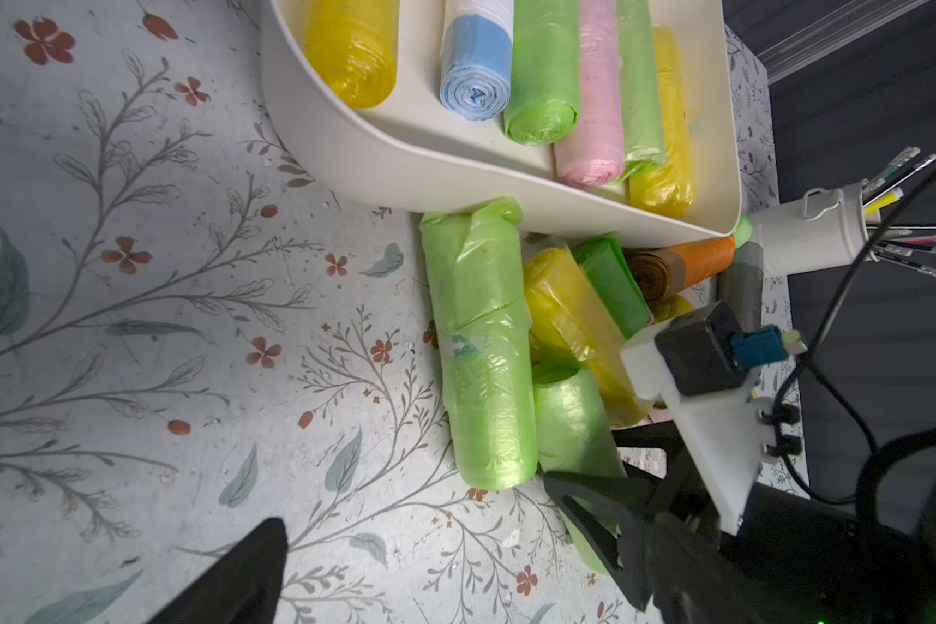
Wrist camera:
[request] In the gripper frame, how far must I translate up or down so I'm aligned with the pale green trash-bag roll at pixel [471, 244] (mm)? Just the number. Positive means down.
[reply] -36
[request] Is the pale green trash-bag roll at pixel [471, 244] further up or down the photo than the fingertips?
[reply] up
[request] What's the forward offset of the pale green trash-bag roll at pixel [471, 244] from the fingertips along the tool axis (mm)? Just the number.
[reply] 133
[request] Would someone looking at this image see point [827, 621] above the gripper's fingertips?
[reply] no
